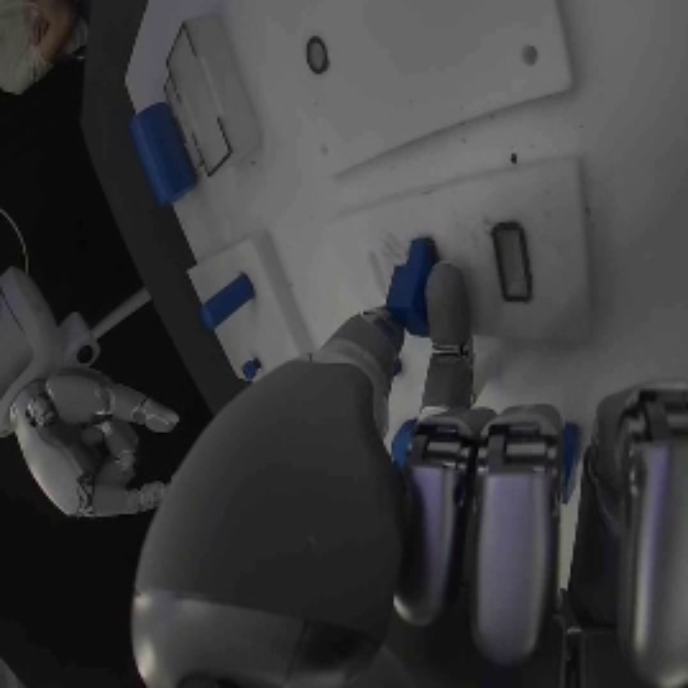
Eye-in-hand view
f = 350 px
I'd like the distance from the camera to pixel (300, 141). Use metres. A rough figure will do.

Maybe 0.16 m.

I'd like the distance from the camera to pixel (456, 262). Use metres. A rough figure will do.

Maybe 0.12 m.

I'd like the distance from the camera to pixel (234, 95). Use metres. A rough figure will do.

Maybe 0.17 m.

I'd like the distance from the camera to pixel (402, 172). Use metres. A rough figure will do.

Maybe 0.13 m.

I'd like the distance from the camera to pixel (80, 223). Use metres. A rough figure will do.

Maybe 1.05 m.

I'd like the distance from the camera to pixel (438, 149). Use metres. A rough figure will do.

Maybe 0.12 m.

